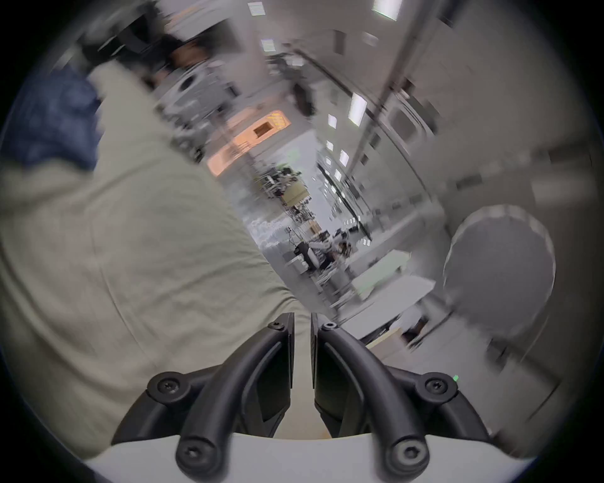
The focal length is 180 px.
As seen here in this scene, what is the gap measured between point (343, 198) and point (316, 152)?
226.6 centimetres

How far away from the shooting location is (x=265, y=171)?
6.474 meters

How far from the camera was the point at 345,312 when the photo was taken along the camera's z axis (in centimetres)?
371.0

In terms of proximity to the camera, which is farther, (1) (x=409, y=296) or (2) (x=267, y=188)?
(2) (x=267, y=188)

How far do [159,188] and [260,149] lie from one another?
6.933 meters

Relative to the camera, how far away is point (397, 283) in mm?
3230

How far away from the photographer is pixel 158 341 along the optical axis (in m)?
0.217

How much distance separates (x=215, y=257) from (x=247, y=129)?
7.580m

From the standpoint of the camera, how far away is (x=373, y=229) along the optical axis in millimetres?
7134

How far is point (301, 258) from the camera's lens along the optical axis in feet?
11.490

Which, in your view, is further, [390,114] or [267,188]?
[267,188]

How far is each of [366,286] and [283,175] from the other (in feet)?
14.688

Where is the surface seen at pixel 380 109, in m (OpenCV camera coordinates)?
(1.845, -3.128, 3.199)

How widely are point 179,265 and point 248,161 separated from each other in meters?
7.033

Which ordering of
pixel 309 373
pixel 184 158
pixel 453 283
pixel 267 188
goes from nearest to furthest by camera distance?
pixel 309 373 < pixel 184 158 < pixel 453 283 < pixel 267 188

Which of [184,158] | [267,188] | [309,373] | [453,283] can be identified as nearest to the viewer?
[309,373]

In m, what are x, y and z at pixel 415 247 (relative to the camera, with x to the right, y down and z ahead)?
(4.003, 0.206, 5.532)

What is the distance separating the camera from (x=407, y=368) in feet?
2.030

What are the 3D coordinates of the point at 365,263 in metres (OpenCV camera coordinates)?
(2.058, 0.691, 5.577)

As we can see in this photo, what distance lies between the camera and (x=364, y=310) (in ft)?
10.519

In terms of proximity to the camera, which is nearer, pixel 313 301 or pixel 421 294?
pixel 421 294

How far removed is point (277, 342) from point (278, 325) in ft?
0.040

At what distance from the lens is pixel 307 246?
4.067 m
